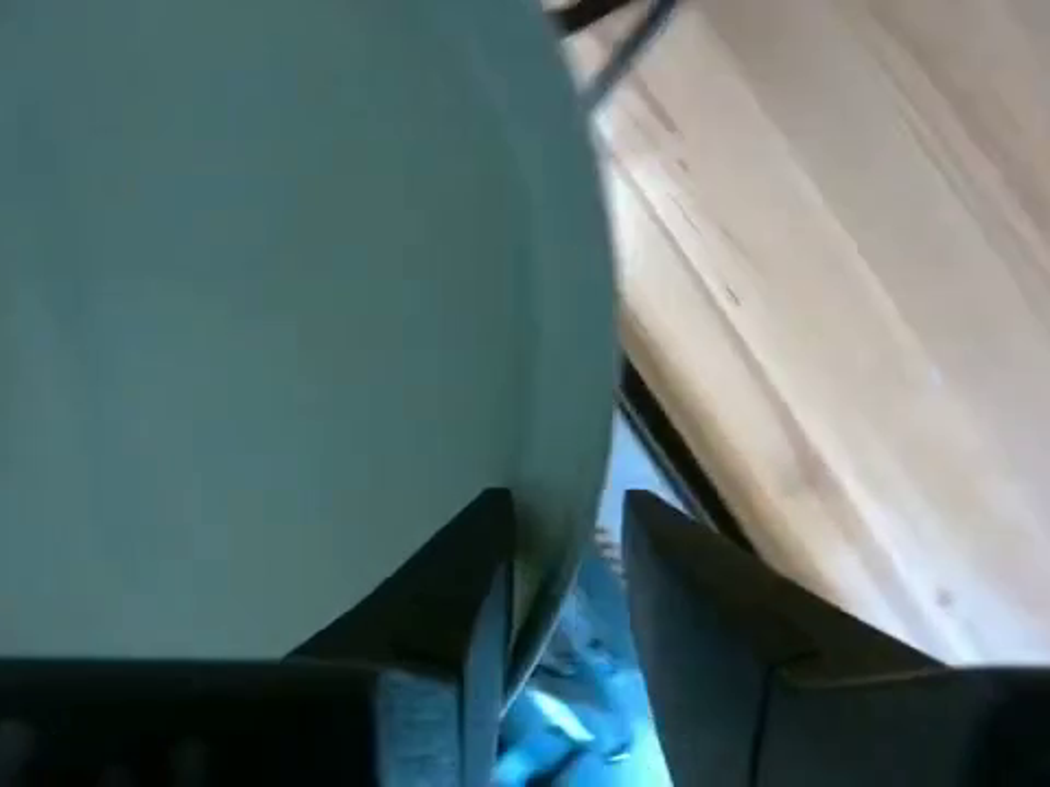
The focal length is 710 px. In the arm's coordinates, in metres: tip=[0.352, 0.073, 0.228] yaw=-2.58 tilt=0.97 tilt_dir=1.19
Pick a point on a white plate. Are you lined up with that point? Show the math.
White plate: at (213, 287)
Going straight down, the gripper lands at: (577, 522)
Offset right in the image: about -0.084 m
Offset up in the image: about 0.004 m
Image right, in the arm's axes = (cos(yaw), sin(yaw)) = (cos(-2.58), sin(-2.58)) = (-0.846, -0.533)
Image up, in the arm's axes = (-sin(yaw), cos(yaw)) = (0.533, -0.846)
Move = offset right * image right + offset up * image up = -0.084 * (-0.846, -0.533) + 0.004 * (0.533, -0.846) = (0.073, 0.041) m
New position = tip + move = (0.352, 0.073) + (0.073, 0.041) = (0.425, 0.114) m
Distance to move = sqrt(0.073^2 + 0.041^2) = 0.084 m
Lined up (within 0.02 m)? 0.084 >= 0.02, so no
